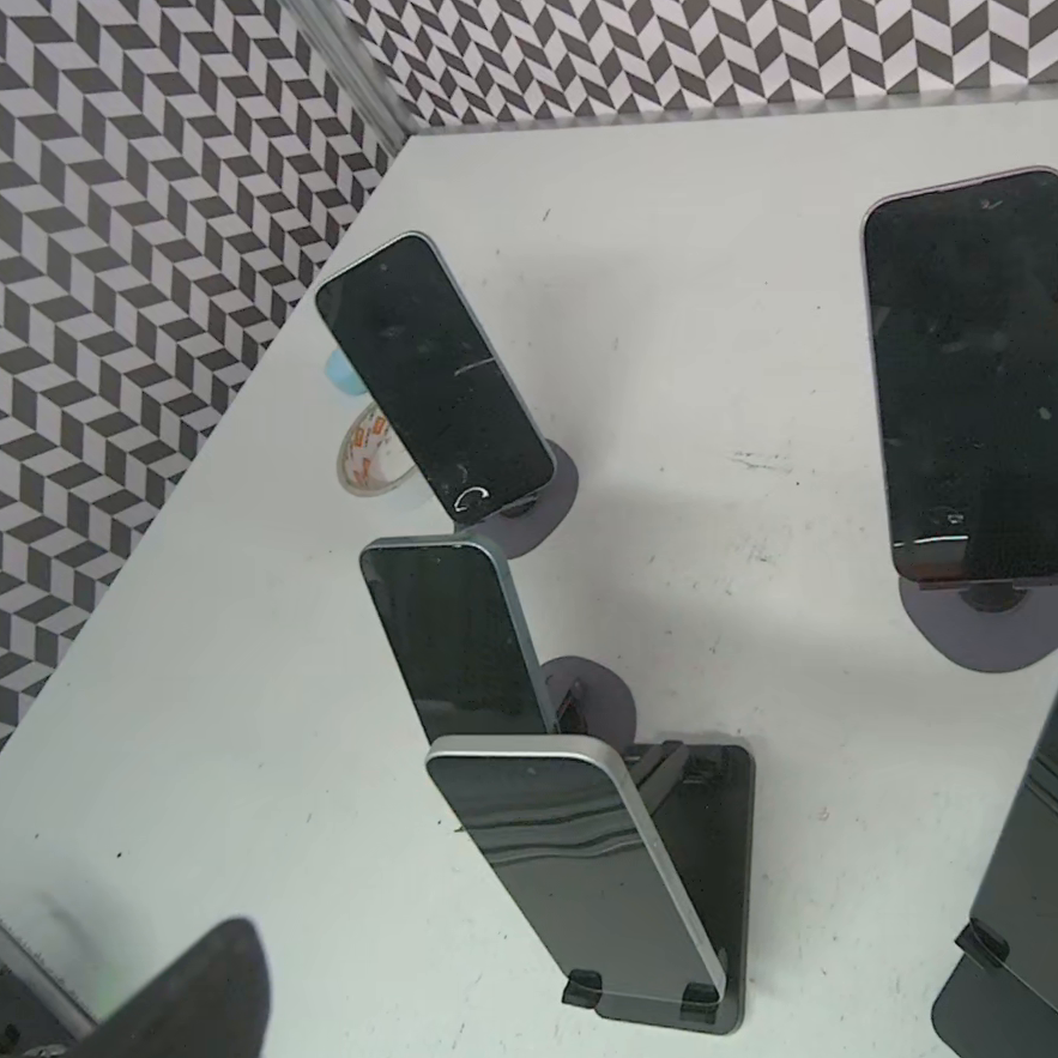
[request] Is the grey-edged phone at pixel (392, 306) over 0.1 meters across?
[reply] No
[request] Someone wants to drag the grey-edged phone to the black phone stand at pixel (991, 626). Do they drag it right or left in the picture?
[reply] Right
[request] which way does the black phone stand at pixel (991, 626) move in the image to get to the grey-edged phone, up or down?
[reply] Up
